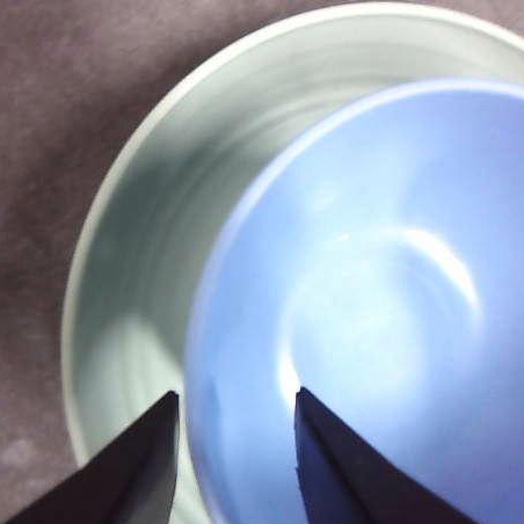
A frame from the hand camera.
Query: How far up or down in the gripper frame must the TCP shift to be aligned with the plate @ (139, 267), in centimetres? Roughly is fine. Just the number. Count up as positive.
Result: 2
Query: Robot self-check: advance 4 centimetres in gripper direction; still short of the bowl @ (405, 291)?
Result: yes
Query: Determine if the end effector, advanced 2.5 centimetres along its pointing direction, would still be short of the plate @ (139, 267).
Result: yes
Query: My fingers vs the plate @ (139, 267): how far apart, left to right, in centimetres? Roughly is fine. Just the number. Positive means right.
Result: -3
Query: what sideways move puts the gripper in line with the bowl @ (405, 291), in centimetres? Roughly is fine. Just the number. Positive means right.
Result: 5
